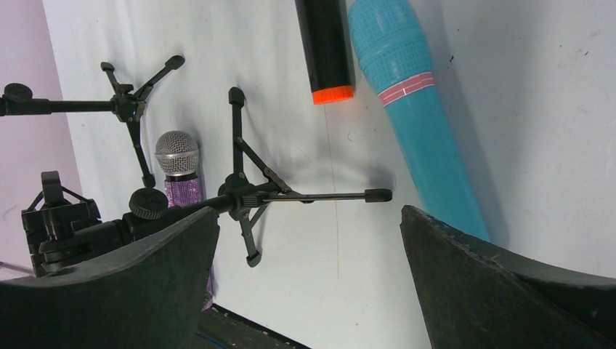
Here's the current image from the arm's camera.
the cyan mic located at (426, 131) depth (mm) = 197
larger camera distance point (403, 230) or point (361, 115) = point (361, 115)
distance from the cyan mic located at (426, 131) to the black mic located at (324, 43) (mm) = 100
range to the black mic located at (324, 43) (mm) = 232
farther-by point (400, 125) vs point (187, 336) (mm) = 92
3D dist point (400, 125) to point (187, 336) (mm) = 165
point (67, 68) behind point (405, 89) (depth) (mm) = 421
